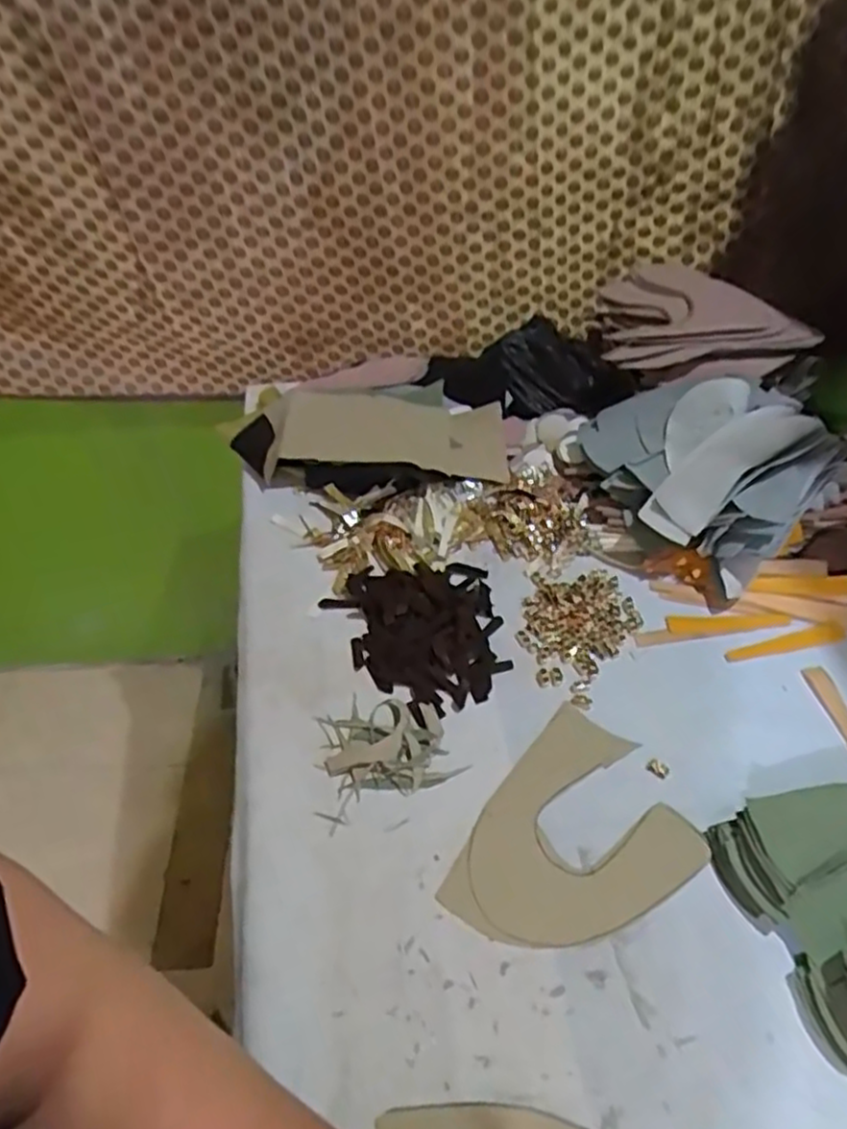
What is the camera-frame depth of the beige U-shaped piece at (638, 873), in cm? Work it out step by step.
Edge pixels: (635, 743), (484, 934)
Physical span across the line of sight ≈ 18.5 cm
Span in pixels = √((635 − 484)² + (934 − 743)²) = 243 px
Focal length ≈ 730 px
Distance from the camera = focal length × physical span ÷ span in pixels = 730 × 18.5 ÷ 243 = 55.6 cm
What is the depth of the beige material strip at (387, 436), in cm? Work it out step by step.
Edge pixels: (274, 436), (505, 437)
Physical span across the line of sight ≈ 26.3 cm
Span in pixels = √((505 − 274)² + (437 − 436)²) = 231 px
Distance from the camera = focal length × physical span ÷ span in pixels = 730 × 26.3 ÷ 231 = 83.1 cm
